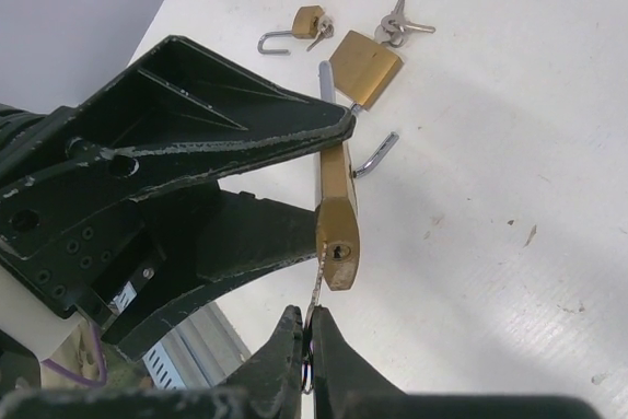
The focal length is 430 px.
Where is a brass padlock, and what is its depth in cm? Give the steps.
Location: (367, 66)
Endpoints: (343, 93), (379, 43)
Size in pixels = sqrt((379 - 343)^2 + (93 - 43)^2) = 62 px
Actual size ≈ 5.1 cm
Depth = focal length * actual size / size in pixels = 430 * 5.1 / 62 = 35.4 cm
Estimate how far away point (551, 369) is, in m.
0.268
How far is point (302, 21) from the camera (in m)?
0.428
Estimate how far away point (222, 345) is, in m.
0.435
